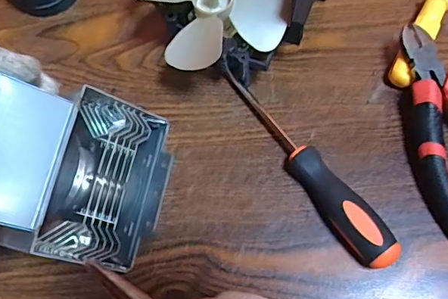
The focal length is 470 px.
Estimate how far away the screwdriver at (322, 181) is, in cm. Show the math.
Opposite edges: (223, 73), (392, 265)
Physical size across the line of sight ≈ 18.0 cm
Size in pixels = sqrt((392 - 223)^2 + (265 - 73)^2) = 256 px
Distance = focal length * physical size / size in pixels = 470 * 18.0 / 256 = 33.0 cm
